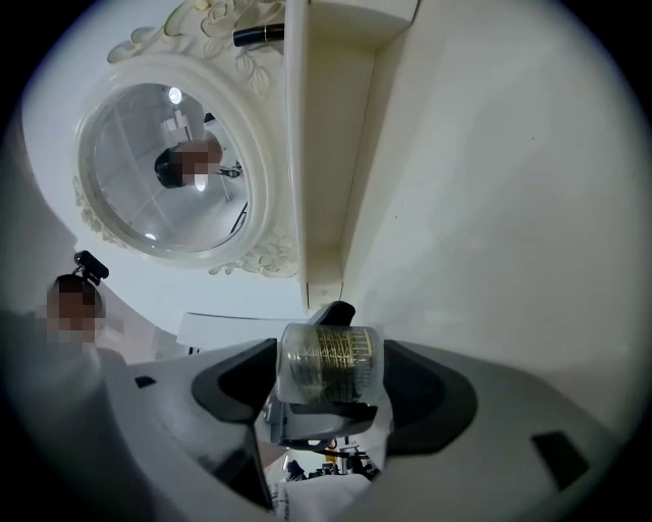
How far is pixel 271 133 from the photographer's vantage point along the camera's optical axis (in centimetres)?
18.0

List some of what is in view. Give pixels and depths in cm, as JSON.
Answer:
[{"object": "gold cap", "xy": [329, 360], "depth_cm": 9.4}]

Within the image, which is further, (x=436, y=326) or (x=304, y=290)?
(x=304, y=290)

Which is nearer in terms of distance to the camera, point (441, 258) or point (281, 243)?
point (441, 258)

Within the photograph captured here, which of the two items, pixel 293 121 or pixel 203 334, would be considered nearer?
pixel 293 121

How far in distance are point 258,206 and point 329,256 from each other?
7.53 inches

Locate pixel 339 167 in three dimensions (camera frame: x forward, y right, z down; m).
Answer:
(0.231, 0.020, -0.156)

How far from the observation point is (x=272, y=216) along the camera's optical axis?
30.1 cm

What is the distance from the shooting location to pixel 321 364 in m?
0.093

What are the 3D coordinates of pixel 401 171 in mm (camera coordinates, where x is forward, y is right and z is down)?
(109, 61, -74)

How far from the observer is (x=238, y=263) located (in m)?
0.421

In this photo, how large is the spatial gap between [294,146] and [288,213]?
0.645 feet

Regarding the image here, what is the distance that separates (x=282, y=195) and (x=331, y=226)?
123mm

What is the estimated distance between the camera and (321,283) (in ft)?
1.086

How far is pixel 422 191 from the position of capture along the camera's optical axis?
0.288 feet

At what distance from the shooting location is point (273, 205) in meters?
0.279

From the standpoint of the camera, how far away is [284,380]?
92mm

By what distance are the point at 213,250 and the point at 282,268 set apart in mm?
224
